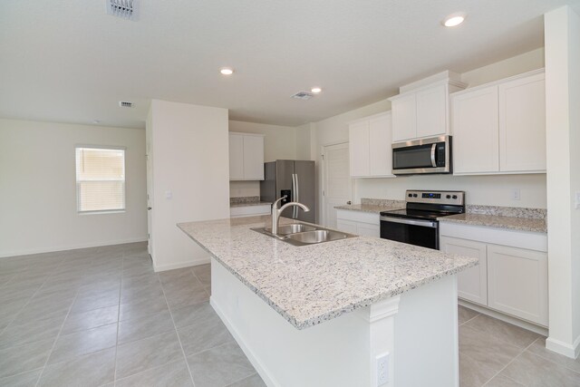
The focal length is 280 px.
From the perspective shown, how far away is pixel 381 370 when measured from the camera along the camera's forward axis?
3.42 feet

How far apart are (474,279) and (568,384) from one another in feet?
3.15

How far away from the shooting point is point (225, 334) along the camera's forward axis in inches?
94.9

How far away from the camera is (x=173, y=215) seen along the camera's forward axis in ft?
13.6

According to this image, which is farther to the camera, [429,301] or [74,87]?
[74,87]

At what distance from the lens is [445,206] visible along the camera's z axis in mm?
3264

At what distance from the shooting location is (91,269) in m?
4.20

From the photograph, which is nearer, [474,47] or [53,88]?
[474,47]

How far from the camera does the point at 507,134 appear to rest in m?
2.54

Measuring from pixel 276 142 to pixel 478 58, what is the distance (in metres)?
3.81

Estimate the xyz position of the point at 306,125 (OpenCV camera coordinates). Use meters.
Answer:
(0.35, -1.40, 5.77)

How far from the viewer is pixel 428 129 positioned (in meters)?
3.13

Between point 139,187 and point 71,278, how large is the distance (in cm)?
258

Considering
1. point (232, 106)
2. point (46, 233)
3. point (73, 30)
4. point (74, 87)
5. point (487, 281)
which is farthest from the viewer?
point (46, 233)

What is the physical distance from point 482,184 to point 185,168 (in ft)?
12.6

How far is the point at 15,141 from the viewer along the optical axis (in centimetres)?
498

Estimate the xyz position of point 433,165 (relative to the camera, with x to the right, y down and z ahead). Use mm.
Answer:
(1568, -307, 3053)

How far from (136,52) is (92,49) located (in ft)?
1.14

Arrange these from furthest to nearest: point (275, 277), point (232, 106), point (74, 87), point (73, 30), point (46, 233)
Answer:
point (46, 233) → point (232, 106) → point (74, 87) → point (73, 30) → point (275, 277)

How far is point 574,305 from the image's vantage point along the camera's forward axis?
6.54ft

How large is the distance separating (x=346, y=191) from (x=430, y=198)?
1.68 m

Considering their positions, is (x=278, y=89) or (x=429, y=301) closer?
(x=429, y=301)

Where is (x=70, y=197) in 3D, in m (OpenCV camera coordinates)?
(-4.26, 0.07, 5.42)
